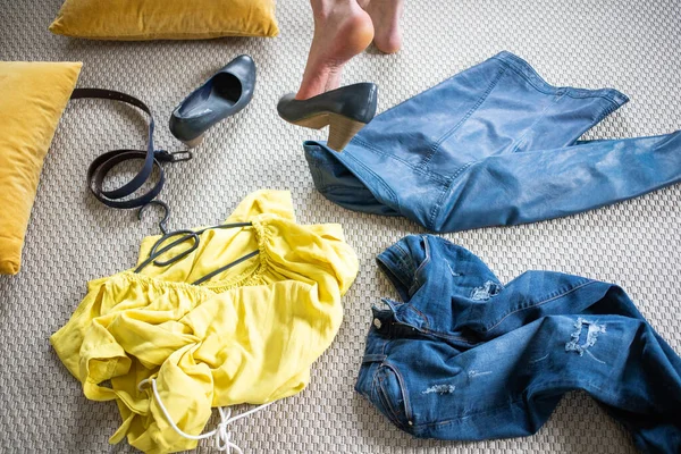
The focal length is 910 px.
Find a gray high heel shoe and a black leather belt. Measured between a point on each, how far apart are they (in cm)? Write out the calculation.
Gray high heel shoe: at (333, 111), depth ≈ 192.0 cm
Black leather belt: at (126, 156), depth ≈ 222.5 cm
Gap in the image plane ≈ 51.5 cm
Depth gap = 222.5 − 192.0 = 30.5 cm
Total distance = √(gap in the image plane² + depth gap²) = √(51.5² + 30.5²) = 59.9 cm
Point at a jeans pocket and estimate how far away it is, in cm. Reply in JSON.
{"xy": [392, 396], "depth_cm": 186.5}
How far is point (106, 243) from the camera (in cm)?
214.5
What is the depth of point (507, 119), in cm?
216.7
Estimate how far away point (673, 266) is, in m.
2.056
